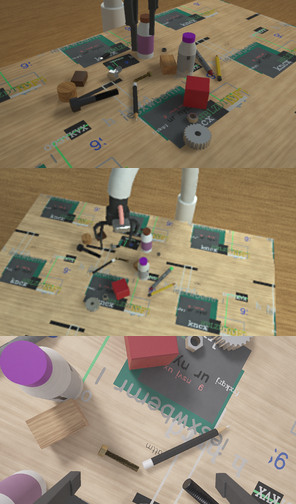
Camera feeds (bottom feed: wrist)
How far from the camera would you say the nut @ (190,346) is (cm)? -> The camera sees the nut @ (190,346) at a depth of 26 cm.
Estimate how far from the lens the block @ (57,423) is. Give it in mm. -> The range from the camera to the block @ (57,423) is 224 mm.
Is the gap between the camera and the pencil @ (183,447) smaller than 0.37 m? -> yep
